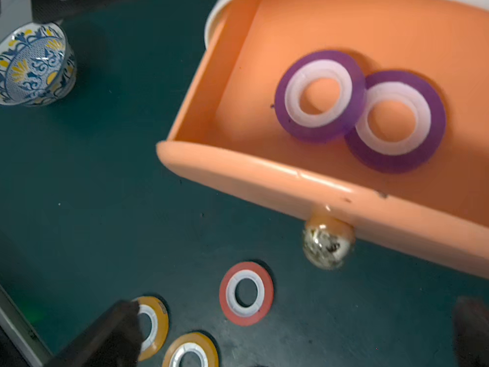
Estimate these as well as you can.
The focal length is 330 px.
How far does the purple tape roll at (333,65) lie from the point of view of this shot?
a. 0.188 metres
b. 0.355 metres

a

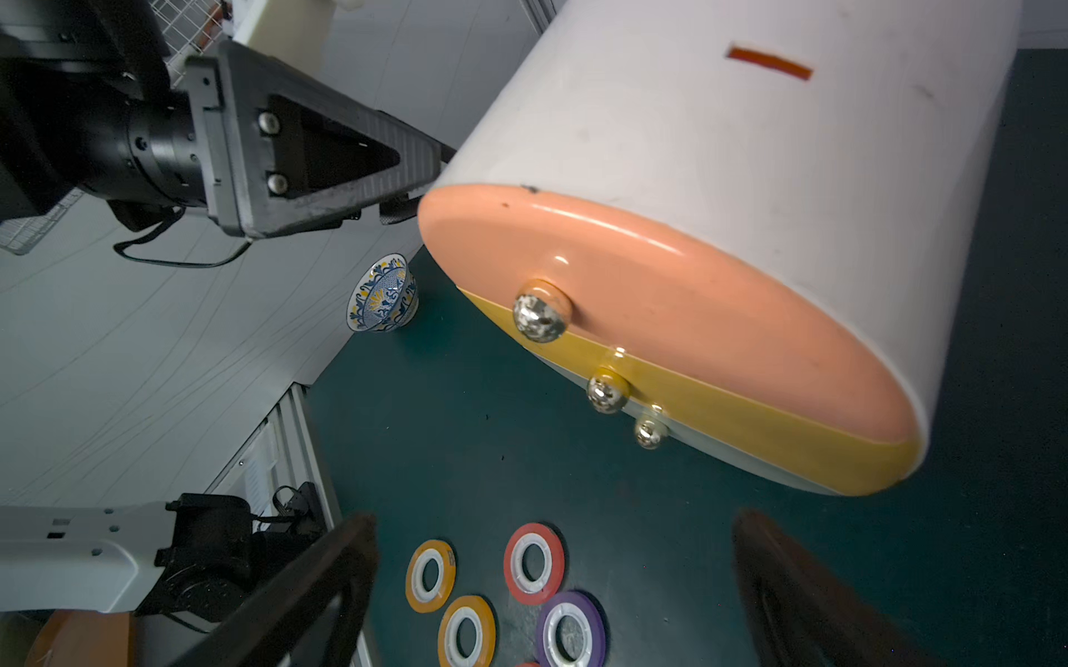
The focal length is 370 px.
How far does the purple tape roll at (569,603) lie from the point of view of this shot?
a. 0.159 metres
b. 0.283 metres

b

